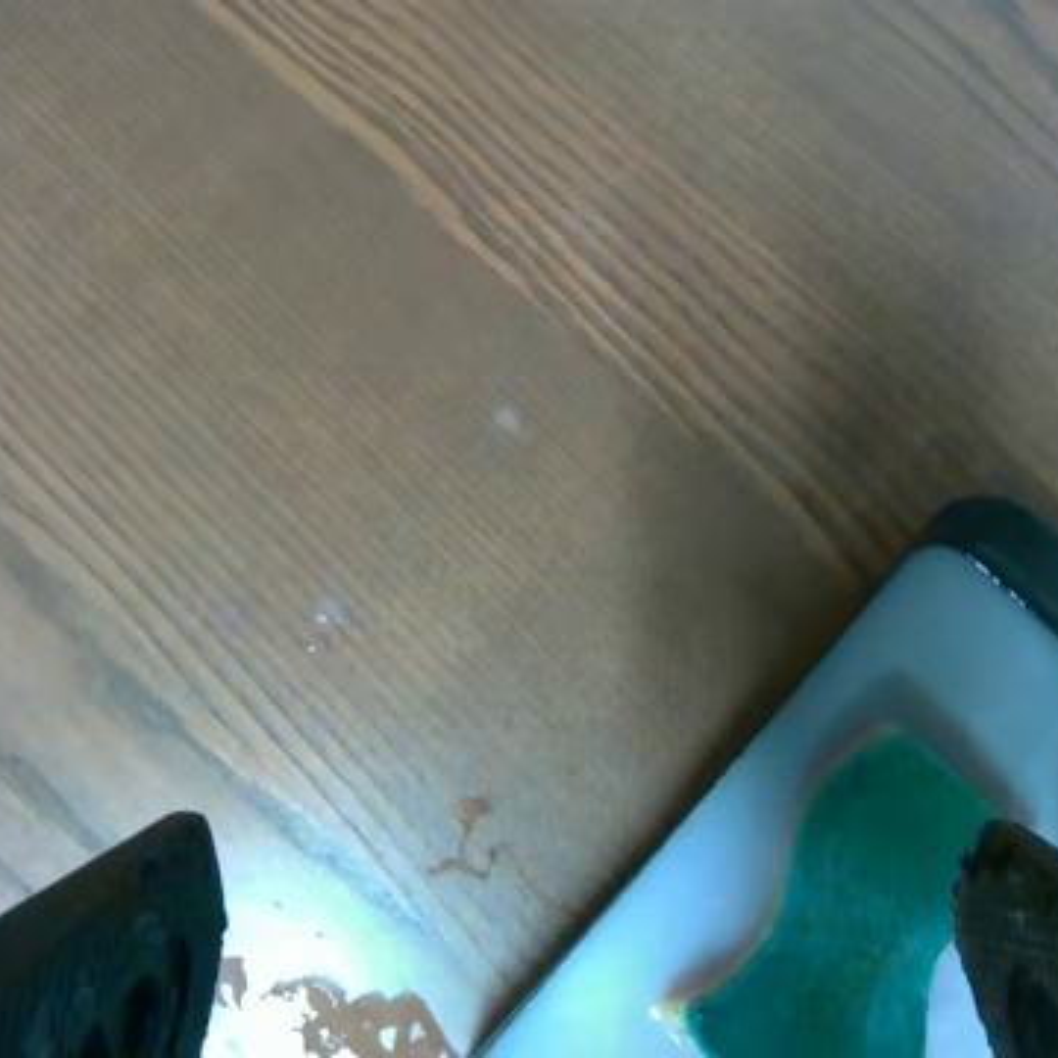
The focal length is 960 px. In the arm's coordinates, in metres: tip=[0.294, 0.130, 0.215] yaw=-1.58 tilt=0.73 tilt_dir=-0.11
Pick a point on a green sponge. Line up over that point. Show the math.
Green sponge: at (824, 997)
Spot straight below the gripper: (522, 812)
Gap right in the picture ≈ 0.087 m
Gap up in the picture ≈ -0.051 m
Picture right, in the arm's axes = (cos(yaw), sin(yaw)) = (cos(-1.58), sin(-1.58)) = (-0.009, -1.000)
Picture up, in the arm's axes = (-sin(yaw), cos(yaw)) = (1.000, -0.009)
Move = gap right × picture right + gap up × picture up = 0.087 × (-0.009, -1.000) + (-0.051) × (1.000, -0.009) = (-0.052, -0.087) m
Goal = tip + move = (0.294, 0.130) + (-0.052, -0.087) = (0.242, 0.043) m
Length of the move = √((-0.052)² + (-0.087)²) = 0.101 m
Lined up already (within 0.02 m)? 0.101 ≥ 0.02, so no
